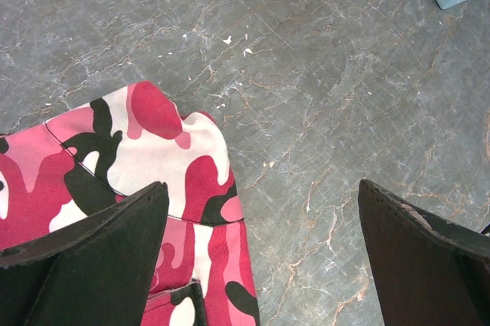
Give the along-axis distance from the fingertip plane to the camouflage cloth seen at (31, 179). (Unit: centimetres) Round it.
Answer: ~5 centimetres
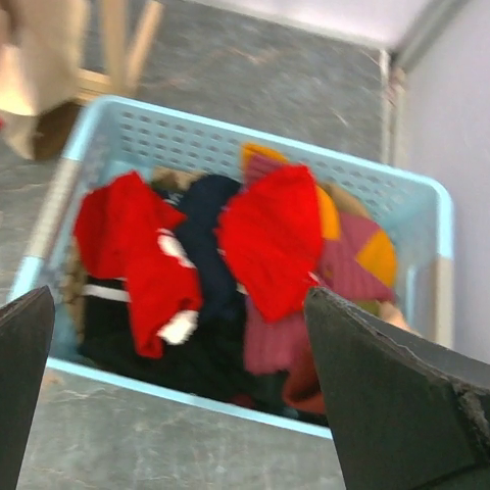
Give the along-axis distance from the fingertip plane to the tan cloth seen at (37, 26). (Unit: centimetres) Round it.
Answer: ~22 centimetres
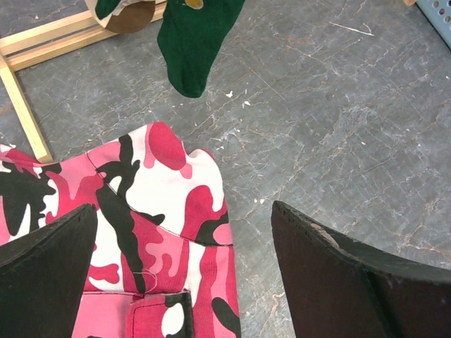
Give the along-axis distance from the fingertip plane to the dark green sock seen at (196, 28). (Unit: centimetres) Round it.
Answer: ~12 centimetres
